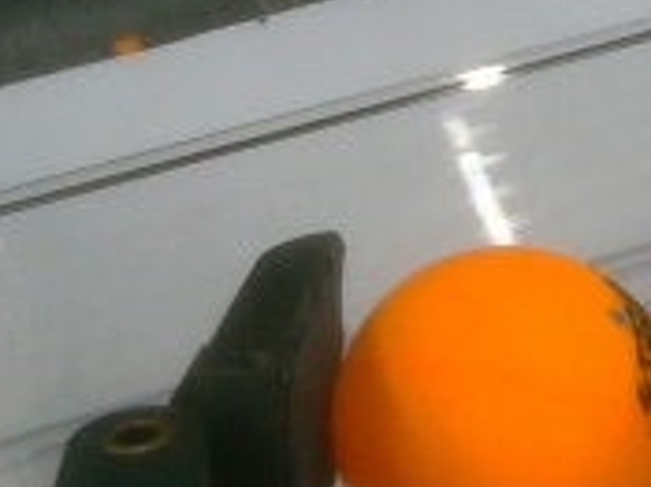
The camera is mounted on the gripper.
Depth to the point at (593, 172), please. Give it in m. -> 0.200 m
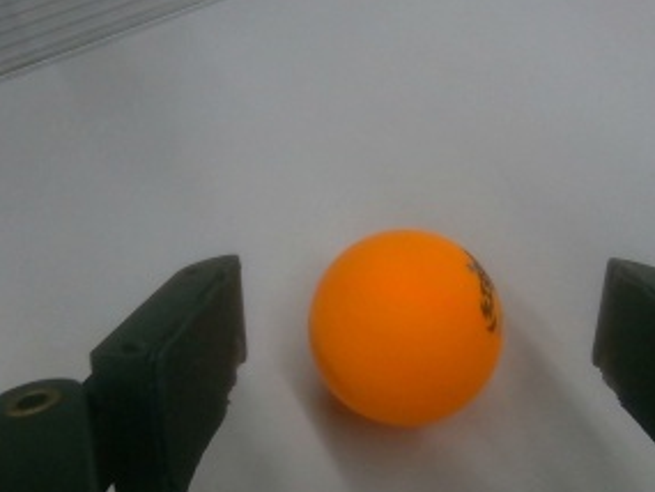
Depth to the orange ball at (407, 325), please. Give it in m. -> 0.091 m
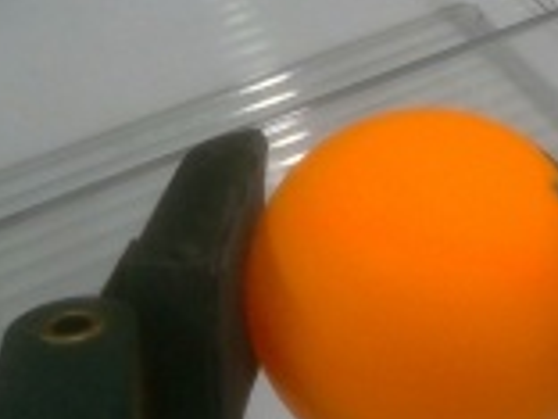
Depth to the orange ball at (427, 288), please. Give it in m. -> 0.066 m
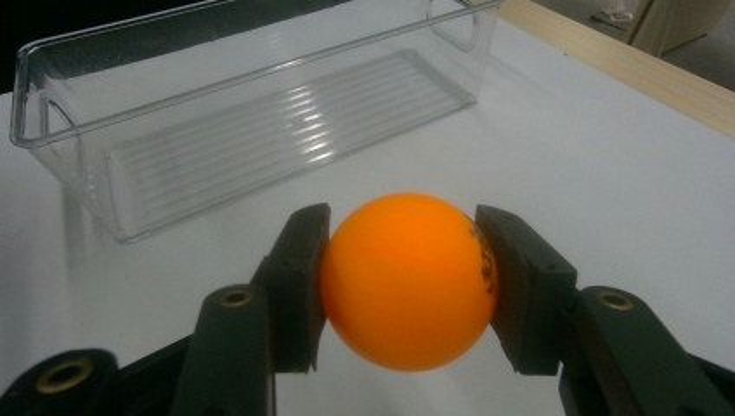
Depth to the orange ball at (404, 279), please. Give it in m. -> 0.064 m
